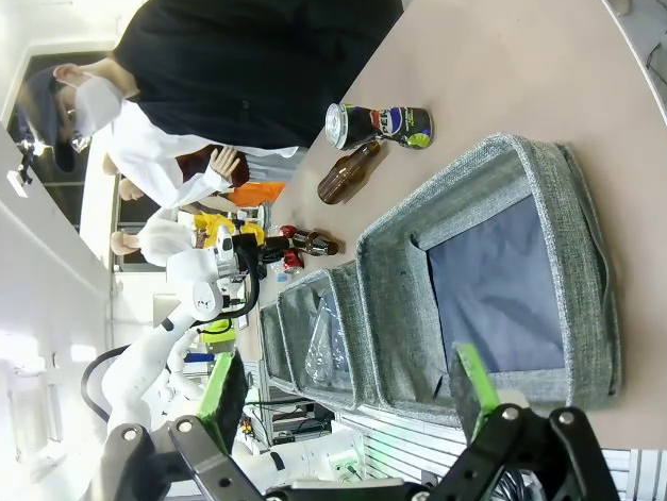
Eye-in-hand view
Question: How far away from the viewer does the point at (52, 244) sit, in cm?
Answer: Approximately 301.3 cm.

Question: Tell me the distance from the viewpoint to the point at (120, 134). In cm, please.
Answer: The camera is 108.2 cm from the point at (120, 134).

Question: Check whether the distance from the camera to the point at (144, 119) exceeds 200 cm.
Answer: No.

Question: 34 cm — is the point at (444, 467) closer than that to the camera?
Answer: No.

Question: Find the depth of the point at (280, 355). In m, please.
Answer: It's 1.108 m away.

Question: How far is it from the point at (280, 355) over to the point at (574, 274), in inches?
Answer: roughly 38.8 in

